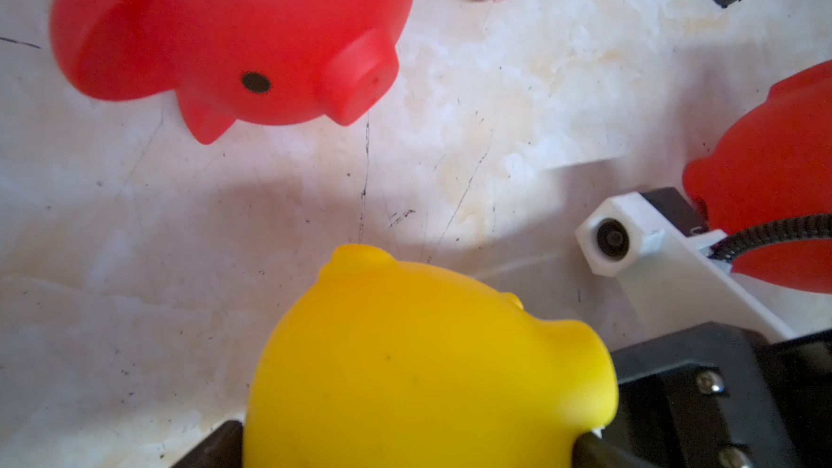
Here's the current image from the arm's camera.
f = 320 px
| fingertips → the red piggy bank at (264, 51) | 107 millimeters |
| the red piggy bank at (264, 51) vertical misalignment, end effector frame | up: 96 millimeters |
